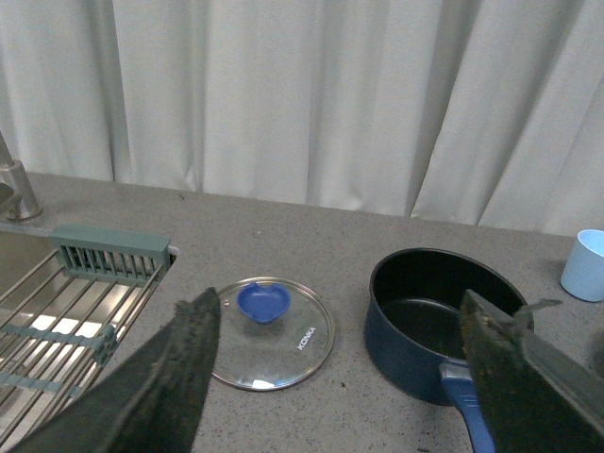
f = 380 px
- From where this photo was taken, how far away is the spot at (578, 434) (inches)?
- 2.5 inches, roughly.
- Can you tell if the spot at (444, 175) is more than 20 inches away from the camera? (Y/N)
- Y
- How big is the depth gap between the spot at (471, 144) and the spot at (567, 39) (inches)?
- The gap is 4.0 inches.
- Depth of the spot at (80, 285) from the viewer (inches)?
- About 23.7 inches from the camera.
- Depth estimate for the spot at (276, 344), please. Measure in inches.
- Estimated at 17.3 inches.
